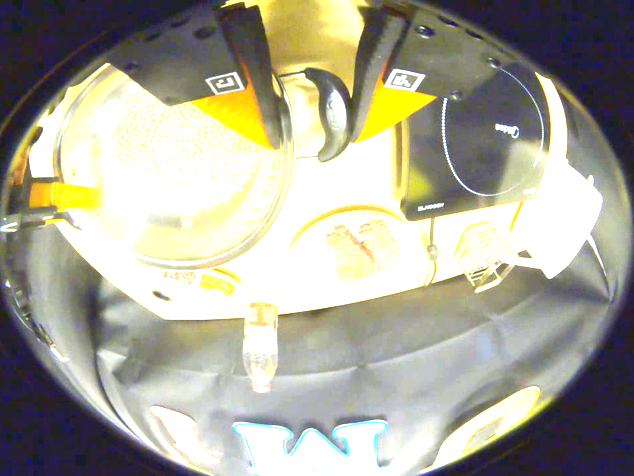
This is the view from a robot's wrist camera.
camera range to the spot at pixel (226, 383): 14 inches
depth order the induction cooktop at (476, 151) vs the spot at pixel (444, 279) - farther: The spot at pixel (444, 279)
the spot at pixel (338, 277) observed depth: 15 inches
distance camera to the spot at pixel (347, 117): 4 inches
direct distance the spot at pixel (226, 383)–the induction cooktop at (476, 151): 26 inches
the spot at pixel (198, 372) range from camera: 14 inches
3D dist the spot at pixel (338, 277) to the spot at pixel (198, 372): 18 inches
